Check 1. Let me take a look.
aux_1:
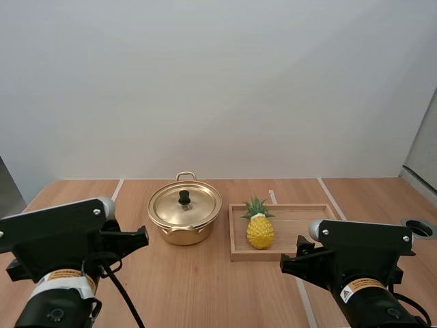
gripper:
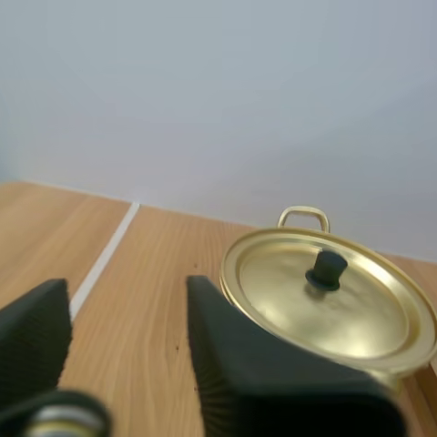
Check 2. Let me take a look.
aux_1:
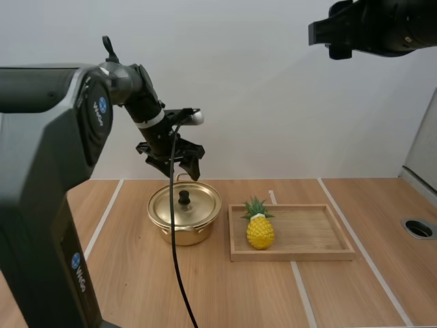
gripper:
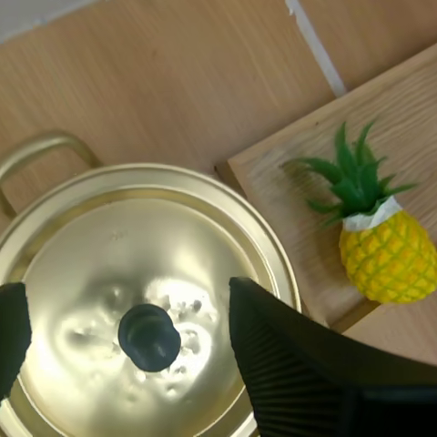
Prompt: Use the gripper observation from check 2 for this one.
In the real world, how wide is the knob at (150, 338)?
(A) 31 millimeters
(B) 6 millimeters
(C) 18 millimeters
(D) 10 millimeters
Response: A

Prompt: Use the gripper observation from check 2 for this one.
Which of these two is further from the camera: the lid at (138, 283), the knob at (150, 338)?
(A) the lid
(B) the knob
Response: A

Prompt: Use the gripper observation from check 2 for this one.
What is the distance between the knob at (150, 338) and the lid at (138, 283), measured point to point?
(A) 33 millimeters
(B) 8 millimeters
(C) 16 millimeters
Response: A

